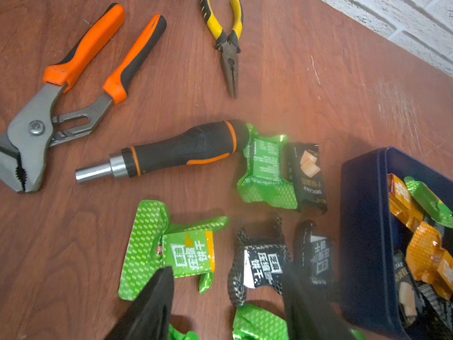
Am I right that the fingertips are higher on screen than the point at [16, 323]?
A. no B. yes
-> B
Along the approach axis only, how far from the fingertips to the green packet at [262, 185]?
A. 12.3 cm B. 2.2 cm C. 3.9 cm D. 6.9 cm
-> A
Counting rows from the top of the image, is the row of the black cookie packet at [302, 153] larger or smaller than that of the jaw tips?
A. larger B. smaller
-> B
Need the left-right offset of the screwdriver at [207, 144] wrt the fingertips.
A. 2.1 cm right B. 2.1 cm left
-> B
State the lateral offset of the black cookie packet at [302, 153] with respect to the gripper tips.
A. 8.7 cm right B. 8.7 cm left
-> A
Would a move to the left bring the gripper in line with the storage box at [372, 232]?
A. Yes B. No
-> B
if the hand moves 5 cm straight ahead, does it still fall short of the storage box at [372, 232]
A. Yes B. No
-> A
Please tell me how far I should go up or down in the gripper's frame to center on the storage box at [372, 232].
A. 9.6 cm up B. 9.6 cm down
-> B
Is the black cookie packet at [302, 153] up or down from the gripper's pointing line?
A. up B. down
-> B
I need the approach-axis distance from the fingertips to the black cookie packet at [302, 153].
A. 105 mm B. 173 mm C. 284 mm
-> B
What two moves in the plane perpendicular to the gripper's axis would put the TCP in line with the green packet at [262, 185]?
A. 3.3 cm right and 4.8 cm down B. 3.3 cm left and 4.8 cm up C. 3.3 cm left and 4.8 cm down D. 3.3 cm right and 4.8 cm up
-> A
